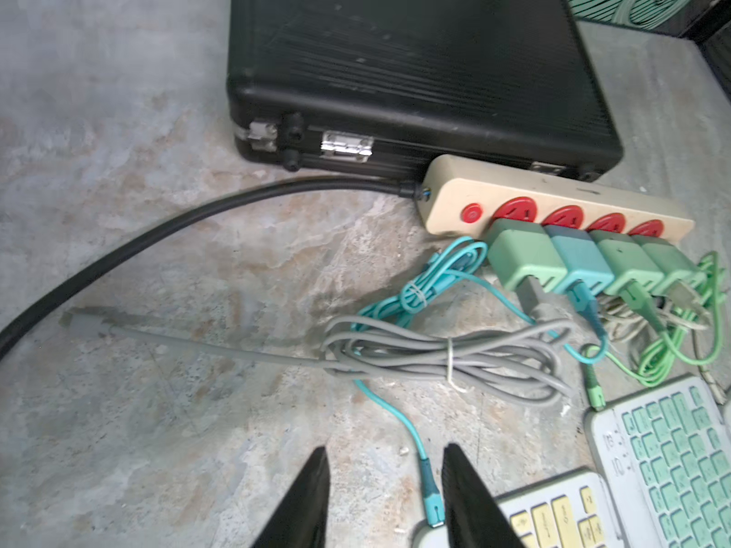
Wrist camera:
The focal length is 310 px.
**distance from camera to the spot at (276, 56)?**
Roughly 0.177 meters from the viewpoint.

**distance from camera to the spot at (698, 180)?**
Roughly 0.366 meters from the viewpoint.

**distance from camera to the spot at (481, 353)?**
Roughly 0.159 meters from the viewpoint.

**distance from camera to the spot at (24, 119)?**
Roughly 0.198 meters from the viewpoint.

**distance from camera to the spot at (569, 124)?**
Roughly 0.230 meters from the viewpoint.

